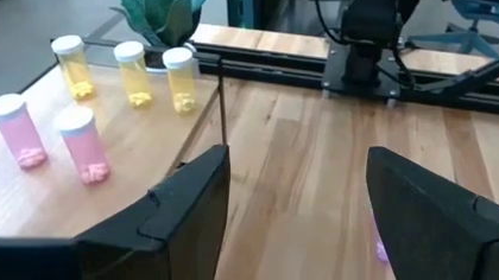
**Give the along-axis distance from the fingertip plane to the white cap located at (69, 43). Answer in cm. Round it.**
about 27 centimeters

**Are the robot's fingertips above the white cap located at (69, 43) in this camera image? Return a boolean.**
false

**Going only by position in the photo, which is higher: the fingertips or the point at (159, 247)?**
the fingertips

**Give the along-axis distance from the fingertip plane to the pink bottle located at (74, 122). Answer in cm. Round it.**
about 16 centimeters

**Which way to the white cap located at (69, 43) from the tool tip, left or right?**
left

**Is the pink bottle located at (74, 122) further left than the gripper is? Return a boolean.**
true

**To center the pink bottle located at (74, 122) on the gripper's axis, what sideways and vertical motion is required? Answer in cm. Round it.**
left 15 centimeters / down 6 centimeters

